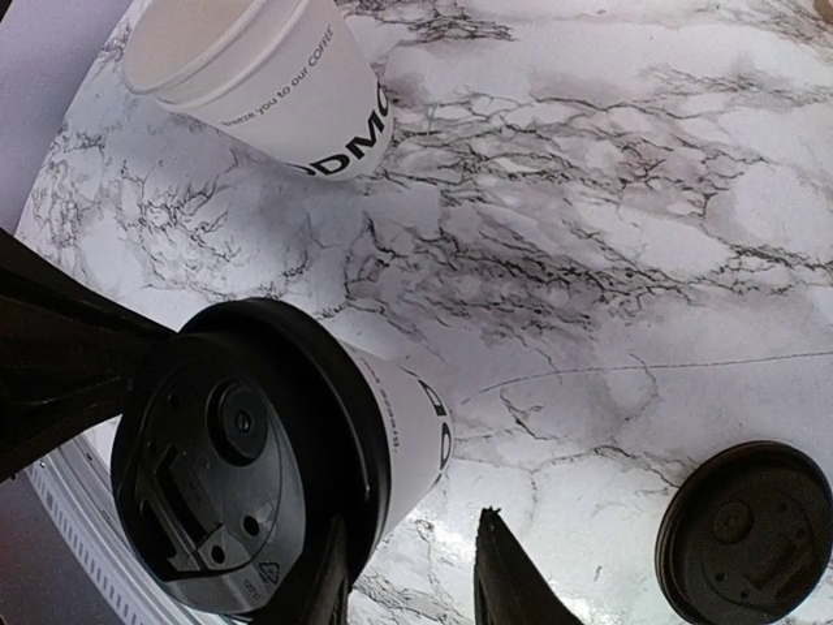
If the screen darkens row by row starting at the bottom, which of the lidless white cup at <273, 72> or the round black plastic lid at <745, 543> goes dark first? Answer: the round black plastic lid
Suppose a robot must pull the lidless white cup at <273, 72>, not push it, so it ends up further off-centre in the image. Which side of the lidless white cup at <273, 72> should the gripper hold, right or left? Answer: left
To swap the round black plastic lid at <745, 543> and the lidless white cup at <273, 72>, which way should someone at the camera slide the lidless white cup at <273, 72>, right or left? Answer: right
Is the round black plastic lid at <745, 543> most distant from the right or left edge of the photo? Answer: left
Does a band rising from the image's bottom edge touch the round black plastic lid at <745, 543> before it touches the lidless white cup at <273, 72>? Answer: yes
